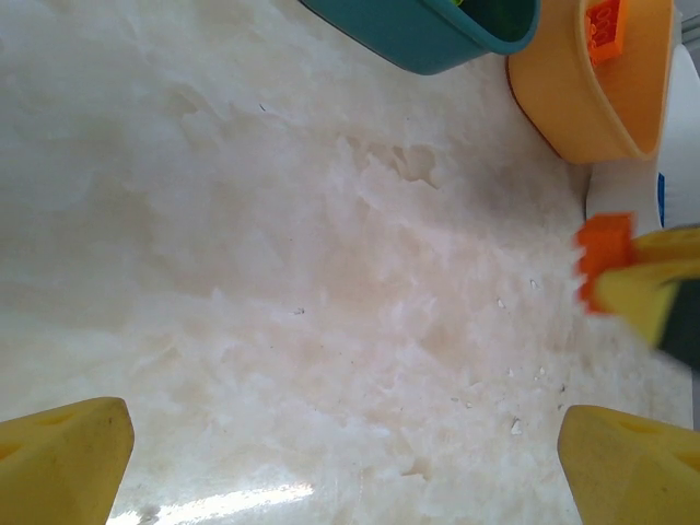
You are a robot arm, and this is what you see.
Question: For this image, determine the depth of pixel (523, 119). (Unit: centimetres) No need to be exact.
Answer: 37 cm

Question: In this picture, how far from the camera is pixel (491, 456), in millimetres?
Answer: 309 mm

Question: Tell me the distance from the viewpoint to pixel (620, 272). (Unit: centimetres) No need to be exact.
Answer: 21 cm

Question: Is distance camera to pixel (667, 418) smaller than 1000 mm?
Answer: Yes

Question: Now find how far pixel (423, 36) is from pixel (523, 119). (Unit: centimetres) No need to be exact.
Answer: 18 cm

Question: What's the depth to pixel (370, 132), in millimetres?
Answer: 255 mm

